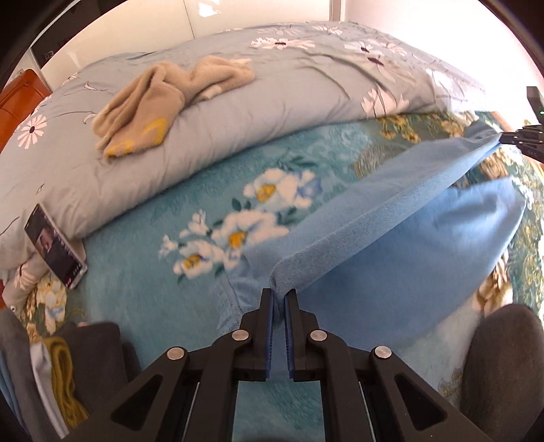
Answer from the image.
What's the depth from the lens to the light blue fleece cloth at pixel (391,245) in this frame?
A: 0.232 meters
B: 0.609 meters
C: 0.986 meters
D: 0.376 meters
A: 0.232 meters
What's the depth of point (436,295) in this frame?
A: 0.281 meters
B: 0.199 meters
B: 0.199 meters
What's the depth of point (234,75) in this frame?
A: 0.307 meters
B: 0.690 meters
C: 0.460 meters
A: 0.307 meters
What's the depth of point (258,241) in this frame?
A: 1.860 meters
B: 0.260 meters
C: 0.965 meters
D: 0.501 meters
B: 0.260 meters
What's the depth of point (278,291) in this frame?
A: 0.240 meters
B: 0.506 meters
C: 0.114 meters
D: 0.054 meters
C: 0.114 meters
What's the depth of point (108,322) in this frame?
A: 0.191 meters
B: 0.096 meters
A: 0.191 meters
